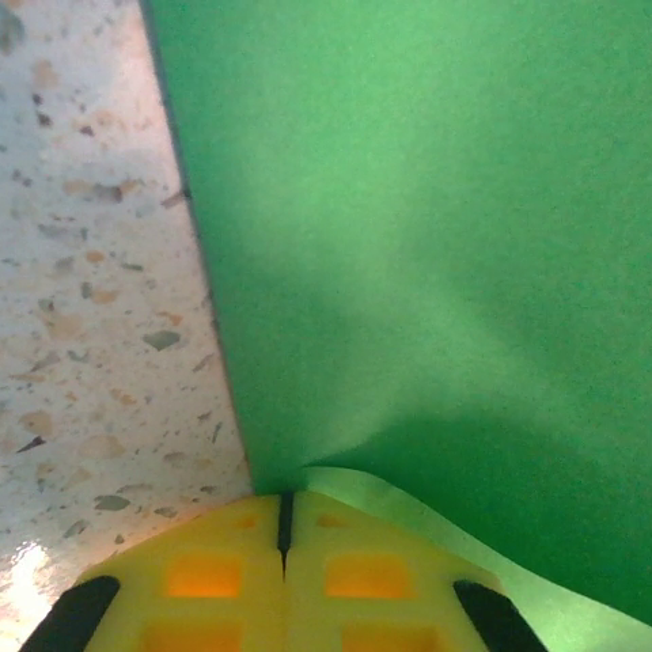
The displacement from the fingertips to the thin bright green paper sheet at (x=454, y=193) in the end-effector frame is 0.8 inches right, 2.2 inches up and 0.0 inches forward.
